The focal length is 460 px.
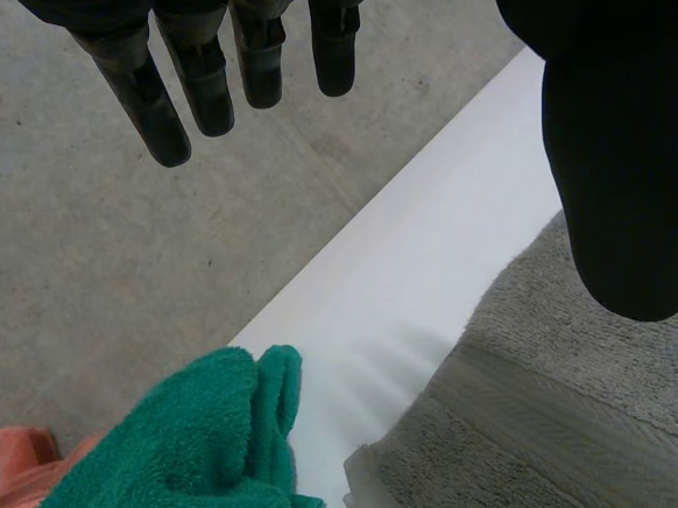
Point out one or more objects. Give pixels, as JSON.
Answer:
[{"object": "flat woven band", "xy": [579, 422]}]

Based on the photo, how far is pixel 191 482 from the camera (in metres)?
0.22

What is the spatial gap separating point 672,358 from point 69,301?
62.5 cm

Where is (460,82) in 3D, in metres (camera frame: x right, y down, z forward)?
(0.197, -0.278, 0.739)

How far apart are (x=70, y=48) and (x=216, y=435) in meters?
0.53

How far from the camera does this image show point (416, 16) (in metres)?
0.70

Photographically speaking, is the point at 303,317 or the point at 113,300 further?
the point at 113,300

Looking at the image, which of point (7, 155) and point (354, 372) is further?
point (7, 155)

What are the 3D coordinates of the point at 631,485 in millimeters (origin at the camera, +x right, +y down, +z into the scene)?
(110, 87, 166)

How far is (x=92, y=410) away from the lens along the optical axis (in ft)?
1.98

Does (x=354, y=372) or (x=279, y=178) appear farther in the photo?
(x=279, y=178)

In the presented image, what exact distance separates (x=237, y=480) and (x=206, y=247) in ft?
1.37

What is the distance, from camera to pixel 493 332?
27.8 centimetres

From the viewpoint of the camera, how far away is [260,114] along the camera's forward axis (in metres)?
0.64

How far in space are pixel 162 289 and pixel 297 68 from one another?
0.36m

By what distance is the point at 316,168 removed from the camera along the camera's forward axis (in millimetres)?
675

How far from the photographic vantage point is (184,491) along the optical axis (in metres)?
0.22

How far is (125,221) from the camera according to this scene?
0.60m
